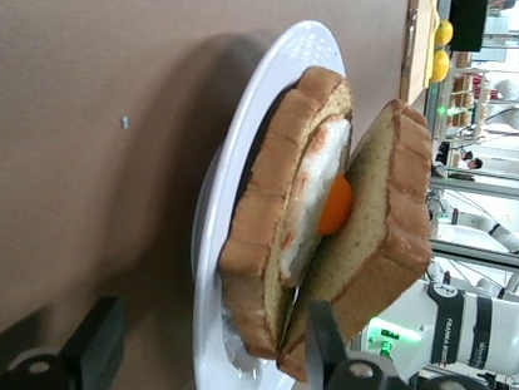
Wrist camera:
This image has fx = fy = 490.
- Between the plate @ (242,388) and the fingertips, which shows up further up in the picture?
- The fingertips
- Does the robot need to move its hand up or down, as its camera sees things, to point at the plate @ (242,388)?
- Down
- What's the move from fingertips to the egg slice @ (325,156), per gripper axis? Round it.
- 5cm right, 6cm up and 7cm forward
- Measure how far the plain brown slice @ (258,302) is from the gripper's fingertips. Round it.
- Roughly 4cm
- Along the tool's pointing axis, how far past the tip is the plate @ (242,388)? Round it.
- Roughly 6cm
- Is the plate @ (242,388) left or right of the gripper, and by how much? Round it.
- 1cm right
